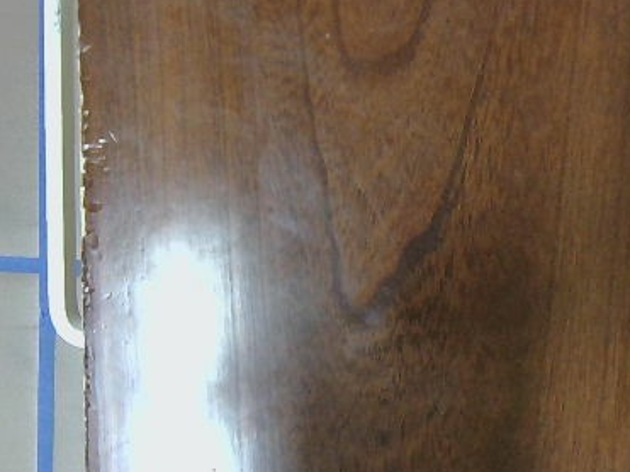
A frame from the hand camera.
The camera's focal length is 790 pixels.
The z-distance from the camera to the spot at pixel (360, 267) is 28.8 centimeters.
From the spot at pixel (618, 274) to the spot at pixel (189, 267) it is 15.8 centimeters.
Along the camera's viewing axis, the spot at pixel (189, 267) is 29.4 centimeters out.
